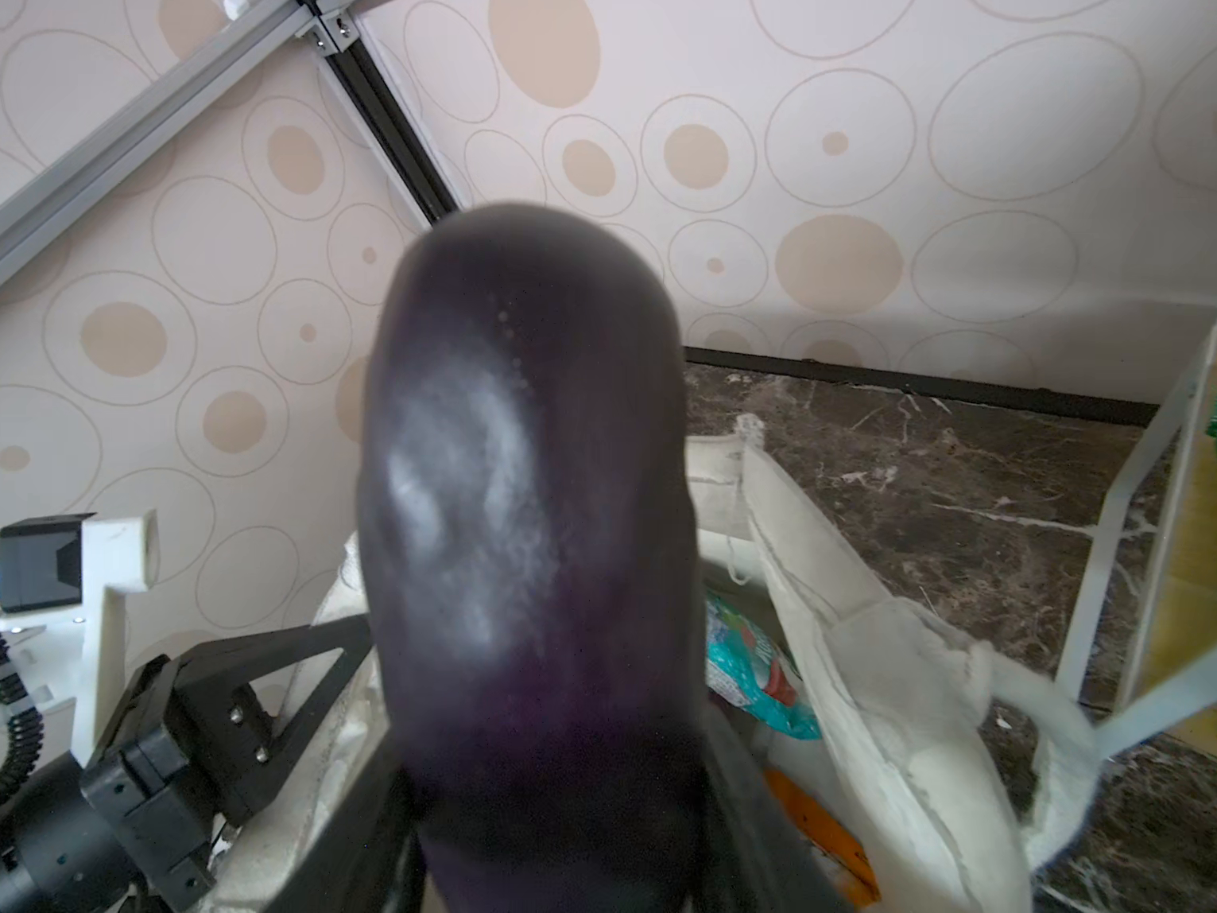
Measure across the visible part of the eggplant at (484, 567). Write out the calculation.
Physical size ≈ 4.5 cm
Opposite edges: (364, 577), (695, 550)
Size in the image = √((695 − 364)² + (577 − 550)²) = 332 px
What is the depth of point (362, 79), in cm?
54.5
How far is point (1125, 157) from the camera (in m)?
0.331
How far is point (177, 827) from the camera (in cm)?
19.8
